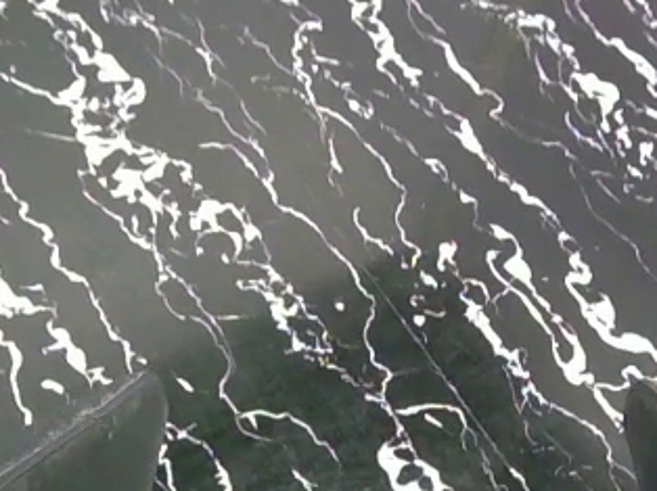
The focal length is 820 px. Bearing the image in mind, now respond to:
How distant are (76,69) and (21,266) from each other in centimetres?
15.5

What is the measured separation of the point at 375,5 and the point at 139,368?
34.4 cm

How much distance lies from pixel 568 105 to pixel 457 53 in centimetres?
9.3

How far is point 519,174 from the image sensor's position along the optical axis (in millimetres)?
565

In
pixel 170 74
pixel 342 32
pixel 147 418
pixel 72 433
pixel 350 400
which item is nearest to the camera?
pixel 72 433

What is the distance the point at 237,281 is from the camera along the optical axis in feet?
1.623

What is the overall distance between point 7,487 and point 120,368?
0.372 metres

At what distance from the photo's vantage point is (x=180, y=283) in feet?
1.606

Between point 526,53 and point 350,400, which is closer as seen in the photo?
point 350,400

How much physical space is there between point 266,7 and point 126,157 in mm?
172

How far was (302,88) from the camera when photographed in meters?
0.584

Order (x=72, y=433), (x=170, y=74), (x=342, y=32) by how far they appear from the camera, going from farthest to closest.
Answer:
(x=342, y=32) → (x=170, y=74) → (x=72, y=433)

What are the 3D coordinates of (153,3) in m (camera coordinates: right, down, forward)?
(-0.124, -0.174, 0.613)

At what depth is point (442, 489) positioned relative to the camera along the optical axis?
17.19 inches

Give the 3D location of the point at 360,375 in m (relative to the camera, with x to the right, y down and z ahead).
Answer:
(0.019, 0.075, 0.469)

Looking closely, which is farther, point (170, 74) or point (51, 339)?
point (170, 74)

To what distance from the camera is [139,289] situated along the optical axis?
0.484 meters

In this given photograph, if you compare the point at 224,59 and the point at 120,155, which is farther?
the point at 224,59

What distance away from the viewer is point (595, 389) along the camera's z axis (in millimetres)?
480

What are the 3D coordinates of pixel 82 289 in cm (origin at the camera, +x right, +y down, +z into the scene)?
(-14.0, 2.6, 48.0)

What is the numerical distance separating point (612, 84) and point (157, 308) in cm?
38.6

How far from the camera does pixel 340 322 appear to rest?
1.595ft

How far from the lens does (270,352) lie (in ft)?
1.545
